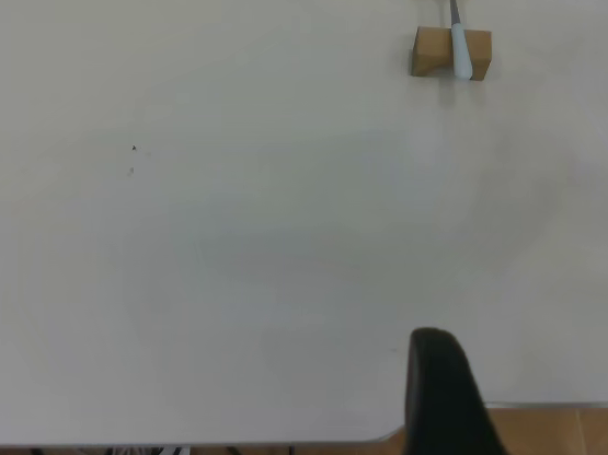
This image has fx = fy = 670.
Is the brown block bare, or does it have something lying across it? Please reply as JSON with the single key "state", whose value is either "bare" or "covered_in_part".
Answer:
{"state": "covered_in_part"}
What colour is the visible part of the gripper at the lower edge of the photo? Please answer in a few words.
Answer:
Black
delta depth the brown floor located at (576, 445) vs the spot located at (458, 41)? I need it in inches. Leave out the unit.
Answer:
32.6
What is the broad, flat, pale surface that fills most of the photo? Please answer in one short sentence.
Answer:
It is a white tabletop.
